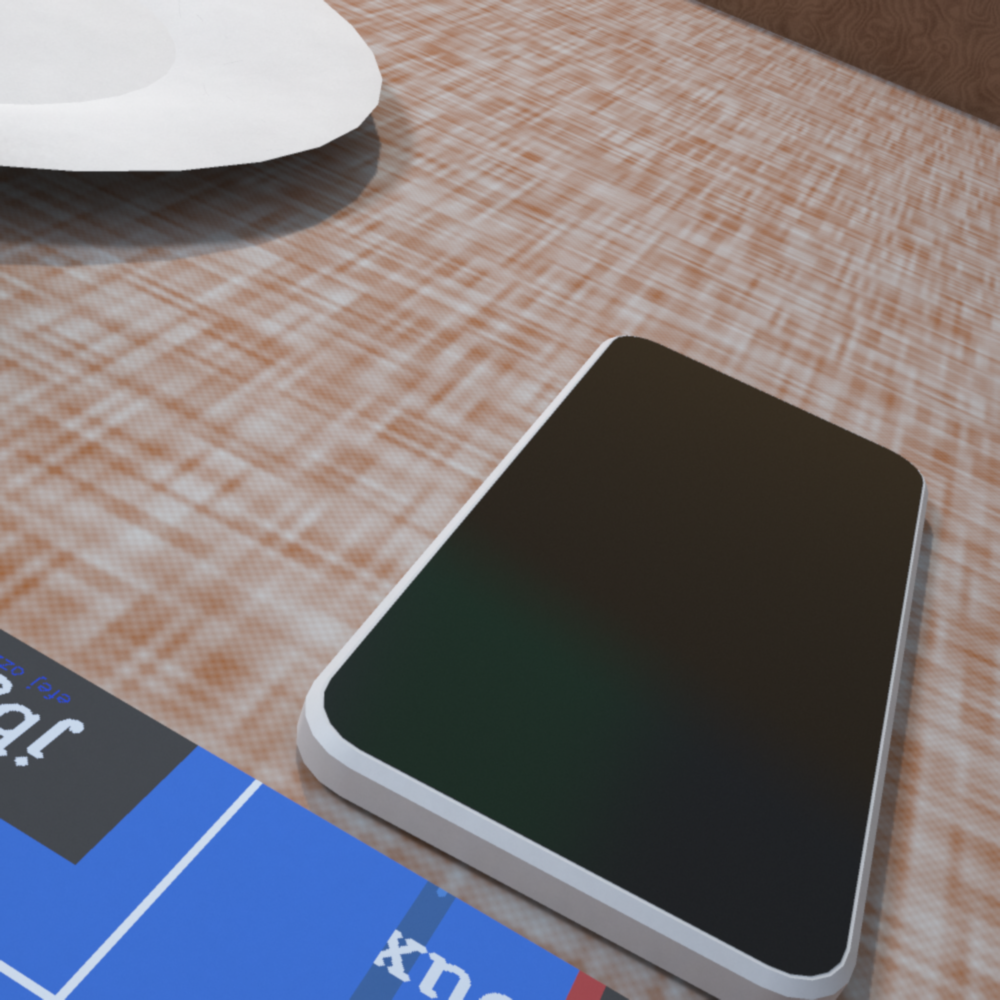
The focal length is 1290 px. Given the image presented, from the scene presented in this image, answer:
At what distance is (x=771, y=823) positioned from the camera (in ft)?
0.558

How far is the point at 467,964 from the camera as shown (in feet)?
0.354

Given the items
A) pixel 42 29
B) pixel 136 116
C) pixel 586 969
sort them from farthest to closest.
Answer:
pixel 42 29 → pixel 136 116 → pixel 586 969

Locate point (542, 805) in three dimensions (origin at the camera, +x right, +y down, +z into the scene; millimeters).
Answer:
(5, 38, 160)

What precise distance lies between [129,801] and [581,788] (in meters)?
0.069

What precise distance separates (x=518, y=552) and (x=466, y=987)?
10.2 cm

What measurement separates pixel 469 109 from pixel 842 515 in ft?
0.722

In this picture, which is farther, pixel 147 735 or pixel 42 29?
pixel 42 29

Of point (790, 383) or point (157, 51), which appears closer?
point (790, 383)

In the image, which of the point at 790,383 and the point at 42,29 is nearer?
the point at 790,383

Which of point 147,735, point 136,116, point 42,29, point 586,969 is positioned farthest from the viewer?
point 42,29

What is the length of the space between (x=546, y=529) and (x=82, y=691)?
10.3 centimetres

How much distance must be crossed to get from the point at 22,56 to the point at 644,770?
24.8 cm

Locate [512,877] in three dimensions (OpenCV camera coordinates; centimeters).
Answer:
(0.2, 4.5, 15.6)

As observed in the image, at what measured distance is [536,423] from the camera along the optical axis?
9.49 inches

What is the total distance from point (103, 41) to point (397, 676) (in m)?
0.245

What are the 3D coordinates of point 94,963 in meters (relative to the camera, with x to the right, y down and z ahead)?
(-0.031, 0.035, 0.098)

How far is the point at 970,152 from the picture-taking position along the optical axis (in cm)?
59.2

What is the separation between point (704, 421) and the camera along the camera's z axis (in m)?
0.261

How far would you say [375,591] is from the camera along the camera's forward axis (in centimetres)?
19.7

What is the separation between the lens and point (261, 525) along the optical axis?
0.202 metres

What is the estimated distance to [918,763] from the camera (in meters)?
0.204

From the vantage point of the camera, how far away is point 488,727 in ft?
0.552
